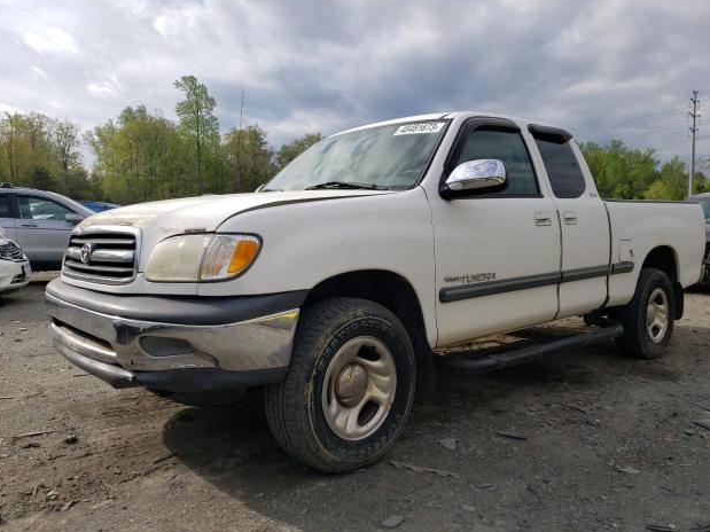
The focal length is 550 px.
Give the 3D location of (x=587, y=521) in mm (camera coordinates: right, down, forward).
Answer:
(963, 1055, 2253)

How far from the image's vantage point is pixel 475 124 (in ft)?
11.6

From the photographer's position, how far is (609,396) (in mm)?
3848

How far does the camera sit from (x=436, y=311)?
2.99 metres

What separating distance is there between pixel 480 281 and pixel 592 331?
154 cm

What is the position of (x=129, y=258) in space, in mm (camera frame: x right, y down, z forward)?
(-1041, -34, 2523)

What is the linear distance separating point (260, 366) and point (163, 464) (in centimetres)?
96

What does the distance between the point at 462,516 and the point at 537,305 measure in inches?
67.4

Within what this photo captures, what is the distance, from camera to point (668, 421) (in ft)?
11.1

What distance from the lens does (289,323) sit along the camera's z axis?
7.76 ft

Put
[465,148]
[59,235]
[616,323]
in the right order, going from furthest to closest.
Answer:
[59,235] → [616,323] → [465,148]

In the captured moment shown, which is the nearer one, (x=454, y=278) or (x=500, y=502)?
(x=500, y=502)

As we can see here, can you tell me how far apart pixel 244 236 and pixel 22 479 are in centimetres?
164

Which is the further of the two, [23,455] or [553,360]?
[553,360]

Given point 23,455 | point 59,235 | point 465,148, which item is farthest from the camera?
point 59,235

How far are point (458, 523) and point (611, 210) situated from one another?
2996 mm

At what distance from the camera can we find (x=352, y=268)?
8.56 feet

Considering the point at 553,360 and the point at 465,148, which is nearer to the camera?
the point at 465,148

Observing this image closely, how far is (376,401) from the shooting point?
2776mm

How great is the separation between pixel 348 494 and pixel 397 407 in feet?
1.70

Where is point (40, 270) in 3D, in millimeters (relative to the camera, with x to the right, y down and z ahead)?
(-5672, 72, 9895)

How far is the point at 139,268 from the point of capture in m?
2.44

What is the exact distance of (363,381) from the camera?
2.71 m
